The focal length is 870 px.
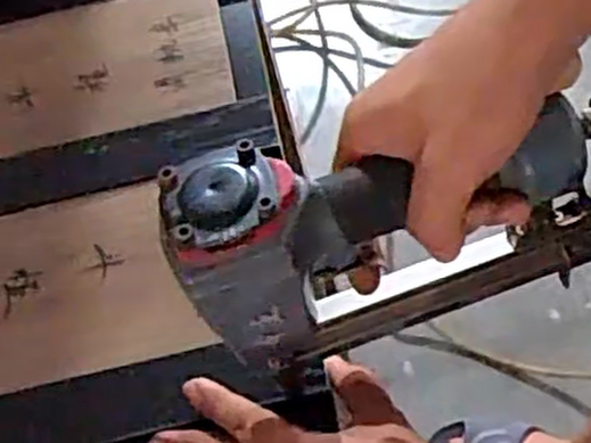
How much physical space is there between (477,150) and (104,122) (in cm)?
34.5

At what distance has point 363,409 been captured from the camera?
49.9 centimetres

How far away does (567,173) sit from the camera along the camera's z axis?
0.402 m

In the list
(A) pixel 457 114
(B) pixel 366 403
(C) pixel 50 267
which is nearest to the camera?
(A) pixel 457 114

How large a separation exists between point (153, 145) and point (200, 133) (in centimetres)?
3.4

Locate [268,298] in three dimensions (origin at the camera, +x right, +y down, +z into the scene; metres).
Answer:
(-0.012, 0.035, 0.397)

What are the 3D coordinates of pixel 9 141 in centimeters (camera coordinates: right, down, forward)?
(-20.5, -5.7, 64.1)

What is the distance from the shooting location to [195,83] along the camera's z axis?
0.648m

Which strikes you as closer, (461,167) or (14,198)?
(461,167)

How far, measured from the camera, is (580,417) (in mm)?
1379

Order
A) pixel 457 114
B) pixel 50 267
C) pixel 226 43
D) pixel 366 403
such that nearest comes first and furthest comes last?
pixel 457 114 → pixel 366 403 → pixel 50 267 → pixel 226 43

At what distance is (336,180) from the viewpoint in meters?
0.405

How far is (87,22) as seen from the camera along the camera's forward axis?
0.694 m

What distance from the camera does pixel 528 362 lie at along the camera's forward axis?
4.355ft

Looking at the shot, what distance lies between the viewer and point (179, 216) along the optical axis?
374mm

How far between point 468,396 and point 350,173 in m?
1.088

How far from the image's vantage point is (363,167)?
1.338 feet

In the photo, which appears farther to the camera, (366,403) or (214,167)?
(366,403)

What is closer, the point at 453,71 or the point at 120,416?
the point at 453,71

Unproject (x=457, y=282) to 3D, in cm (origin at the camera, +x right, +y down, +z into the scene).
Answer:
(9.0, 3.4, 48.1)

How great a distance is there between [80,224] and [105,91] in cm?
11.3

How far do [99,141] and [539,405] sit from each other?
3.304ft

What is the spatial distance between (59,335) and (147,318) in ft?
0.190
